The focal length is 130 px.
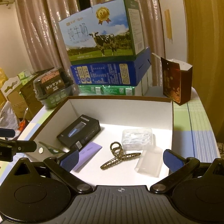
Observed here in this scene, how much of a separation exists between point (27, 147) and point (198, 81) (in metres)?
0.68

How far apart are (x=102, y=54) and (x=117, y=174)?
0.37 metres

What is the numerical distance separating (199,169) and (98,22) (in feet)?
1.38

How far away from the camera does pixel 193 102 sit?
1.455 ft

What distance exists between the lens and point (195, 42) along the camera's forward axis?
40.4cm

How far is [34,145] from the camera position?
0.18 metres

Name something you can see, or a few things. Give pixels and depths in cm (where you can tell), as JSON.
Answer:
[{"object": "clear lidded case", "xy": [137, 138]}, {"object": "purple card", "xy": [87, 156], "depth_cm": 34.8}, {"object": "small clear bottle", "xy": [150, 163]}, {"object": "open white-lined box", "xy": [120, 100], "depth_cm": 36.8}, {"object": "black shaver carton", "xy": [79, 132], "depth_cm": 39.1}, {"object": "wrapped dark package", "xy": [52, 86], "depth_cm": 57.7}]

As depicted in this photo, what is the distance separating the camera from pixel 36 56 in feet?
5.22

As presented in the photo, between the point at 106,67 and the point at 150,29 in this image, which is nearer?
the point at 106,67

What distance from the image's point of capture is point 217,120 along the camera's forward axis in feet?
1.95

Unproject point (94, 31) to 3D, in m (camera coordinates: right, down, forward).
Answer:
(-0.059, -0.258, 0.354)

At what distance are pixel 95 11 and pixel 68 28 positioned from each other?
0.431 feet

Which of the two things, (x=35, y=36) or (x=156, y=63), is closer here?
(x=156, y=63)

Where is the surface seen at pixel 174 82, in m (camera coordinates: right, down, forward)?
(0.219, -0.106, 0.409)

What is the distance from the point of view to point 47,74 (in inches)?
21.73

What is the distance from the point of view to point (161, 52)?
1.15 meters

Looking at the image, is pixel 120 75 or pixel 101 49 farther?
pixel 120 75

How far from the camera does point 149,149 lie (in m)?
0.33
